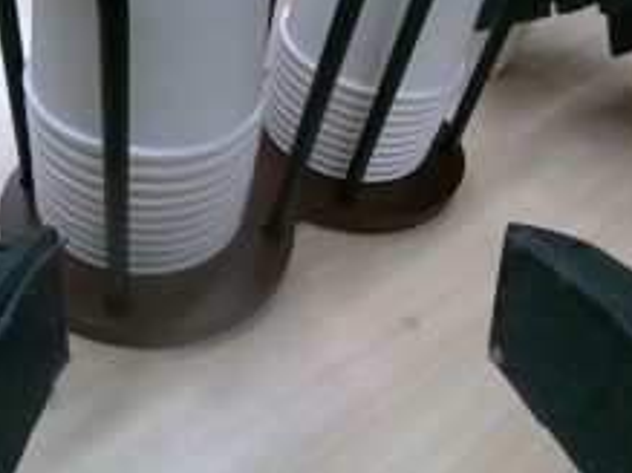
Estimate the depth separation of the surface at [506, 413] relative to the surface at [163, 200].
[a] 1.9 centimeters
[b] 7.1 centimeters
[c] 3.7 centimeters
=> [c] 3.7 centimeters
Is the gap between the camera and the surface at [223, 468] smaller than 9 centimeters?
[a] No
[b] Yes
=> [a] No
Who's closer to the camera, the surface at [50, 157] or the surface at [630, 223]?
[a] the surface at [630, 223]
[b] the surface at [50, 157]
=> [b] the surface at [50, 157]
Does the surface at [21, 142] lie beyond 10 centimeters of the camera?
[a] Yes
[b] No
=> [a] Yes
Estimate how far from the lens the surface at [73, 64] is.
[a] 15.2 centimeters
[b] 4.3 centimeters
[c] 8.1 centimeters
[d] 28.7 centimeters
=> [a] 15.2 centimeters
What is the true 3D distance from the surface at [630, 223] to the surface at [506, 413]?
[a] 13.3 centimeters
[b] 7.2 centimeters
[c] 24.5 centimeters
[d] 45.3 centimeters
=> [a] 13.3 centimeters
